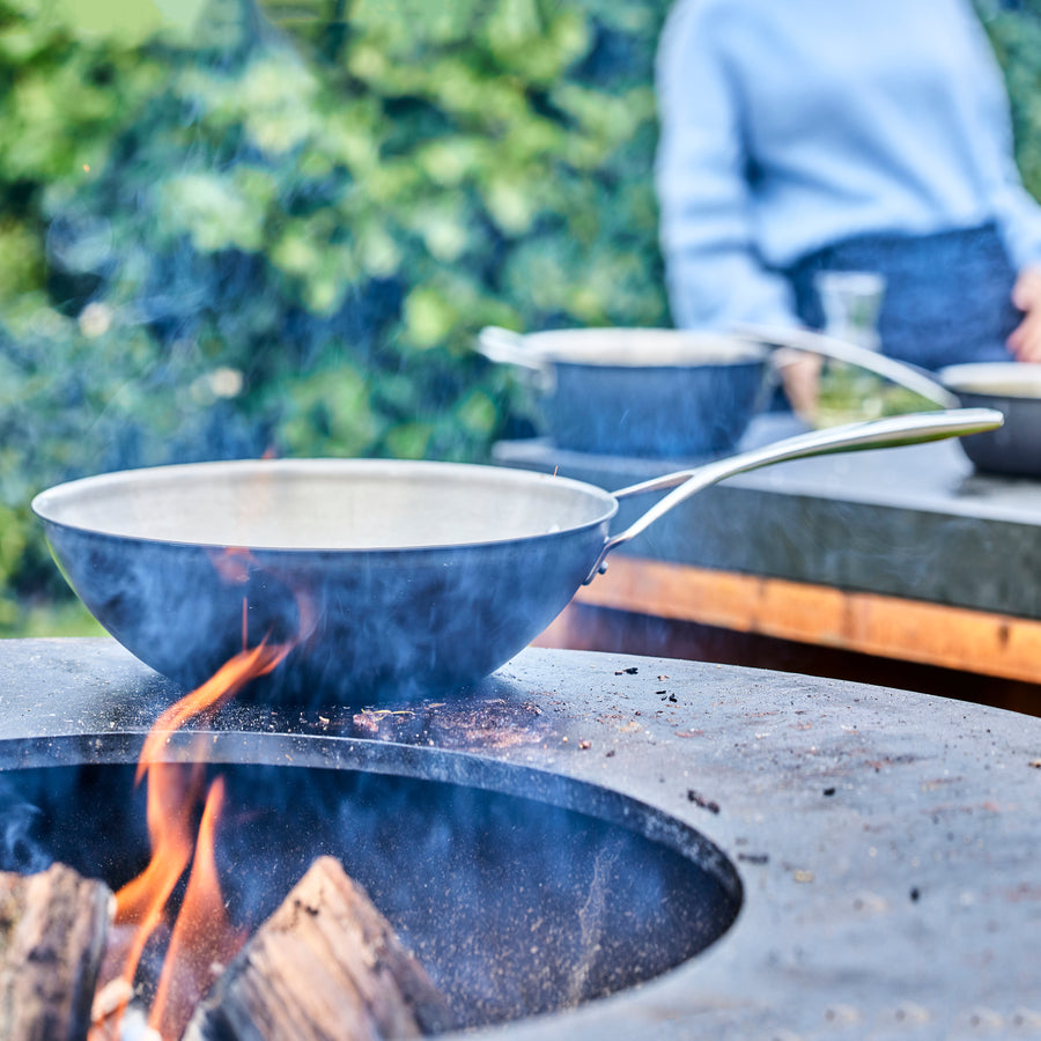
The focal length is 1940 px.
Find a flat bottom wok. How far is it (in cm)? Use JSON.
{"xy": [366, 561], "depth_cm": 87.9}
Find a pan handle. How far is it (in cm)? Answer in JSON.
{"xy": [802, 450], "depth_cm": 100.0}
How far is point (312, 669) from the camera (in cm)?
92.4
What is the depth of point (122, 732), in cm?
91.9
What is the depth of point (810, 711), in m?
0.97
